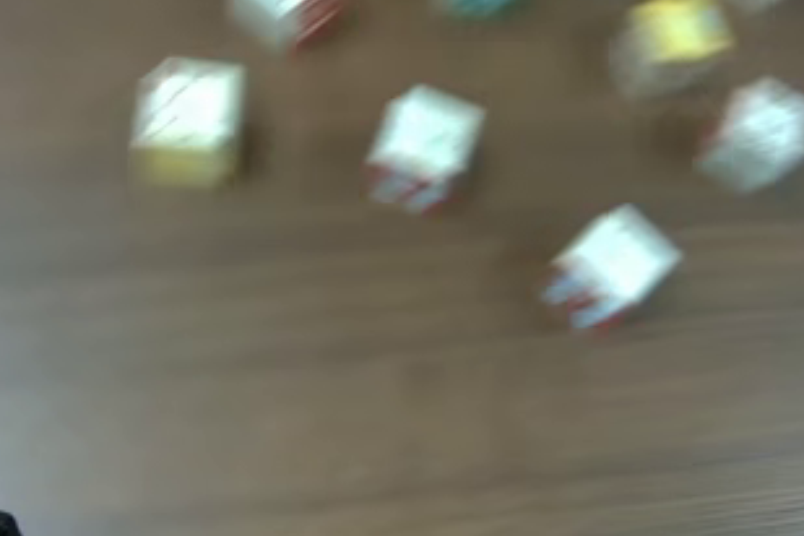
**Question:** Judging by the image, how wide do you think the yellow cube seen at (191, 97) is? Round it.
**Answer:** Maybe 4 centimetres.

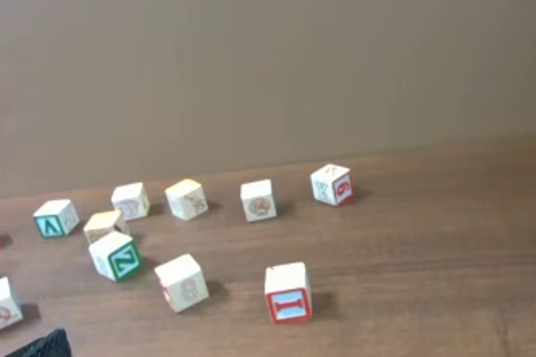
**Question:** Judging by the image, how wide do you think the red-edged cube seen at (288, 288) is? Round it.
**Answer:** Maybe 3 centimetres.

